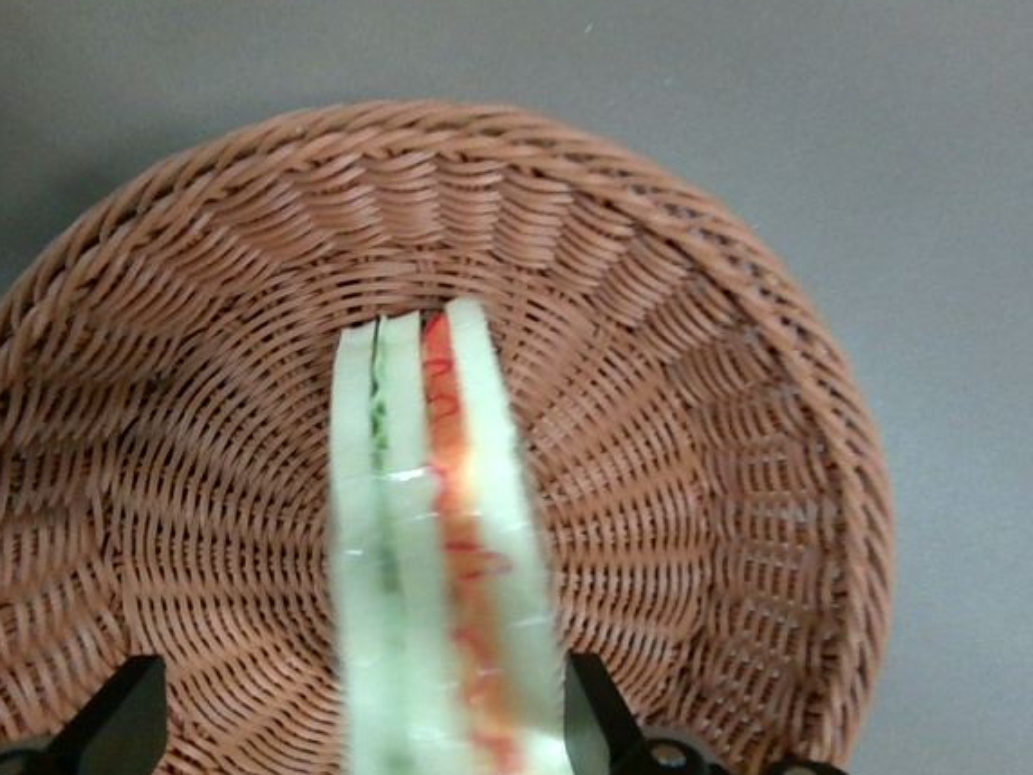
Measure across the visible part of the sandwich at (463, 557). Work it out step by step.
Real size ≈ 5.5 cm
Edge pixels: (330, 567), (548, 552)
Size in pixels = √((548 - 330)² + (567 - 552)²) = 219 px
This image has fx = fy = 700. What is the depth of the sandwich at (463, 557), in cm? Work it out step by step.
Depth = focal length · real size / size in pixels = 700 · 5.5 / 219 = 17.6 cm
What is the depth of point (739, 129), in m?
0.251
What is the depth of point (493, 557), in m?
0.167
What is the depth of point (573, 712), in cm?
13.8
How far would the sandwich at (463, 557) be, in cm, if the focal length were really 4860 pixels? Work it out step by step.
Depth = focal length · real size / size in pixels = 4860 · 5.5 / 219 = 122.1 cm
